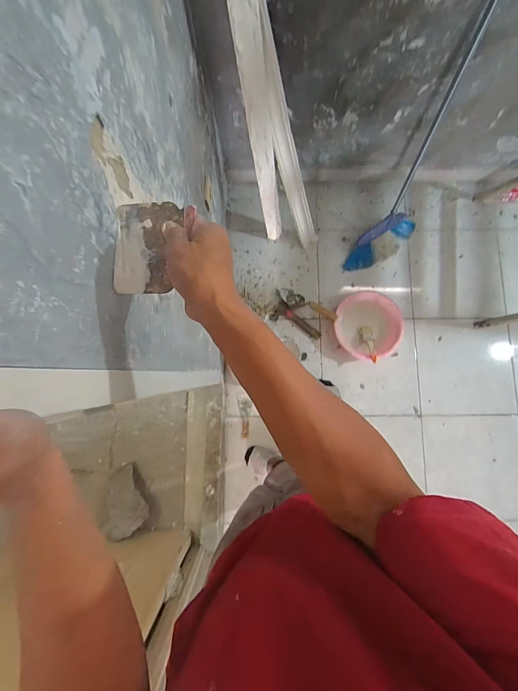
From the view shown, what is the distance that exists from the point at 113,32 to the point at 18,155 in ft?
0.802

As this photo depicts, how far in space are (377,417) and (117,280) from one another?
1288 millimetres

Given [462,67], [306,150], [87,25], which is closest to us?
[87,25]

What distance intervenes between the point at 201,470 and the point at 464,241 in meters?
1.478

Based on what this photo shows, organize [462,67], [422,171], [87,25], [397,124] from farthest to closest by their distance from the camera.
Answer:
[422,171], [397,124], [462,67], [87,25]

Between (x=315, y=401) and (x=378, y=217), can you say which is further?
(x=378, y=217)

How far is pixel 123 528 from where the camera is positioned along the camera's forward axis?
4.136 feet

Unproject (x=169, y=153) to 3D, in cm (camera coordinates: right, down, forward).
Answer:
(-15.7, -34.4, 56.8)

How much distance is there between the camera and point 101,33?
1.071 feet

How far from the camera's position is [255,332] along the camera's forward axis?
306 millimetres

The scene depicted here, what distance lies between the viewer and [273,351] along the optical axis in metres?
0.309

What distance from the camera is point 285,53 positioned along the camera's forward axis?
812 mm

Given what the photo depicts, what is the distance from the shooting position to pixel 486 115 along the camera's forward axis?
40.72 inches

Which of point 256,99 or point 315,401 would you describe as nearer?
point 315,401

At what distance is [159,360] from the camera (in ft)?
1.856

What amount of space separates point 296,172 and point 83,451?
1.361 m

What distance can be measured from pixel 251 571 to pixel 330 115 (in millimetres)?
1252

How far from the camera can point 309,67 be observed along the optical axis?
2.815 ft

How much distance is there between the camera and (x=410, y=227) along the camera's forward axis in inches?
55.53

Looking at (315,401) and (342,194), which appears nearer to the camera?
(315,401)

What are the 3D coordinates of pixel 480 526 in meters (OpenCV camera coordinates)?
(0.168, 0.135, 0.254)

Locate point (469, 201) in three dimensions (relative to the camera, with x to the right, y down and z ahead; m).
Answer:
(0.939, -0.646, 1.392)

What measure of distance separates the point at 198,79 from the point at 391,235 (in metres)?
0.950
